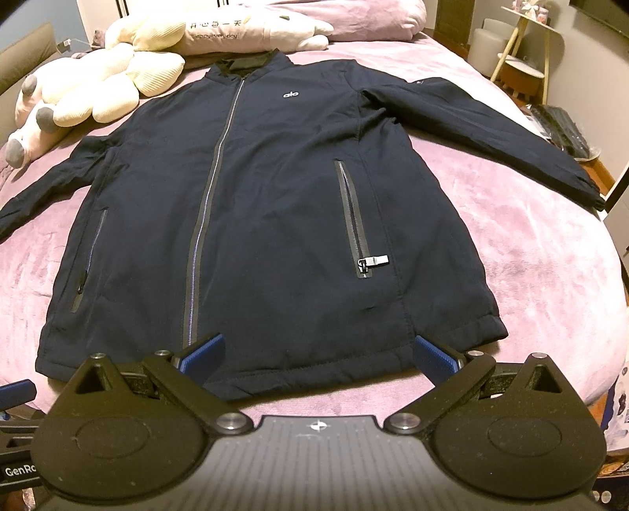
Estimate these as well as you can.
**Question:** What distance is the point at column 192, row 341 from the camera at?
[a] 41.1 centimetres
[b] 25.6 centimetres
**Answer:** [b] 25.6 centimetres

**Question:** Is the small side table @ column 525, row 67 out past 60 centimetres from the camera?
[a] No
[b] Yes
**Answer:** [b] Yes

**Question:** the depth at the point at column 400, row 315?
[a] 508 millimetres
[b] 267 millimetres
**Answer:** [b] 267 millimetres

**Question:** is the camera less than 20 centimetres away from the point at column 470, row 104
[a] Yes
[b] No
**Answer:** [b] No

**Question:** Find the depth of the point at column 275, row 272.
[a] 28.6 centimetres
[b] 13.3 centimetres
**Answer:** [a] 28.6 centimetres

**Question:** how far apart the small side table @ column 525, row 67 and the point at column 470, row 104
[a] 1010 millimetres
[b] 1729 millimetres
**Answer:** [b] 1729 millimetres

